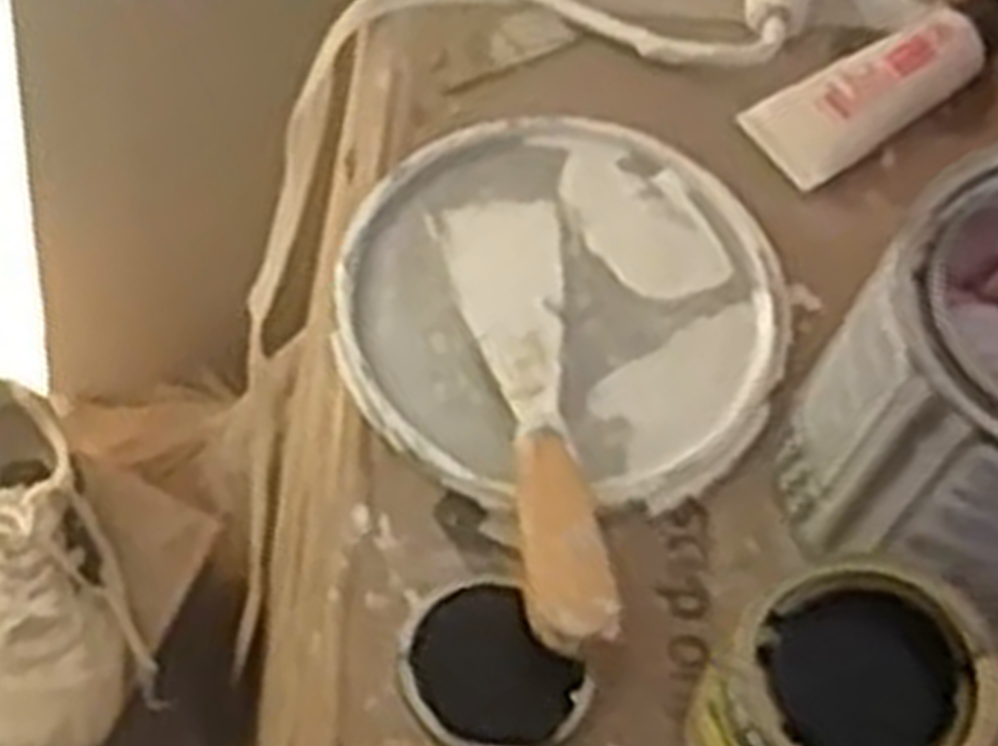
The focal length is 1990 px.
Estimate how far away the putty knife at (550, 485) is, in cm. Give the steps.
Opposite edges: (494, 201), (564, 651)
True size parallel to the image plane ≈ 15.1 cm
Apparent size = √((564 − 494)² + (651 − 201)²) = 455 px
Distance from the camera = focal length × true size / apparent size = 1990 × 15.1 / 455 = 66.0 cm
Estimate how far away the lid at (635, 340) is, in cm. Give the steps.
Opposite edges: (333, 317), (789, 317)
True size parallel to the image plane ≈ 15.8 cm
Apparent size = 789 − 333 = 456 px
Distance from the camera = focal length × true size / apparent size = 1990 × 15.8 / 456 = 69.0 cm
